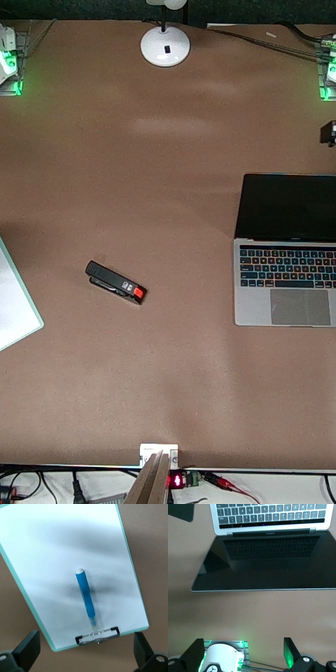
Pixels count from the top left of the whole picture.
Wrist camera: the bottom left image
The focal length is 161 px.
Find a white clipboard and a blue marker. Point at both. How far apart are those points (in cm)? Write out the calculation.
White clipboard: pixel (48, 539), depth: about 28.0 cm
Blue marker: pixel (85, 598), depth: about 30.2 cm
Difference across the image: about 12.4 cm
Depth difference = 30.2 - 28.0 = 2.2 cm
Total distance = sqrt(difference across the image^2 + depth difference^2) = sqrt(12.4^2 + 2.2^2) = 12.6 cm
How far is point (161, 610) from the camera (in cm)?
32.3
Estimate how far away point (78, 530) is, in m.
0.274
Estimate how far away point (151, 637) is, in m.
0.346
